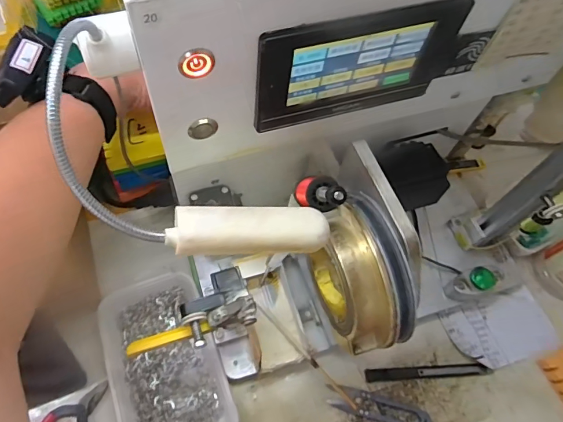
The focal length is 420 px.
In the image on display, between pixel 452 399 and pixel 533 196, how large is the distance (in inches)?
8.38

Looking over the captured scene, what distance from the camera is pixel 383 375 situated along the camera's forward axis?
441mm

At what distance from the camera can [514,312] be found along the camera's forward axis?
1.565 ft

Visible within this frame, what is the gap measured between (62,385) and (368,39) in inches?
17.74

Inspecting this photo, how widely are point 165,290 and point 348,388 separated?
0.701ft

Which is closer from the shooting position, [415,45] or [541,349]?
[415,45]

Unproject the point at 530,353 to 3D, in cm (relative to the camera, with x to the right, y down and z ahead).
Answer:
(25.2, 14.4, 45.5)

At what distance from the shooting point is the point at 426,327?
1.535 ft

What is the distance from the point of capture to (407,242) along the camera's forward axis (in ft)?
0.941

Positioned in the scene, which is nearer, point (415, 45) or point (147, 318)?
point (415, 45)

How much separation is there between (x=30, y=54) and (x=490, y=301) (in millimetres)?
510

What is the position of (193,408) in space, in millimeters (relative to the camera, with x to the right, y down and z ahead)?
(-86, 190, 406)

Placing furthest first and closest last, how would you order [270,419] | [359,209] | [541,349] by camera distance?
[541,349] > [270,419] > [359,209]

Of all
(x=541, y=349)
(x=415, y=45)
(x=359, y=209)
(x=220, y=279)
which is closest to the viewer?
(x=415, y=45)

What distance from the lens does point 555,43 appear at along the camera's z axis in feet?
1.065

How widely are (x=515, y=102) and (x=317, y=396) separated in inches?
14.28

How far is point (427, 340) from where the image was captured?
461 millimetres

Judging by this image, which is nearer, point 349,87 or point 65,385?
point 349,87

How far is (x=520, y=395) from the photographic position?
0.445m

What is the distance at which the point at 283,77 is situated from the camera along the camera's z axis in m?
0.255

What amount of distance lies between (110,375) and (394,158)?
359mm

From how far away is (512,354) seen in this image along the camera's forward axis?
17.94 inches

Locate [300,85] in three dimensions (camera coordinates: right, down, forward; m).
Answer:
(0.012, -0.083, 0.271)
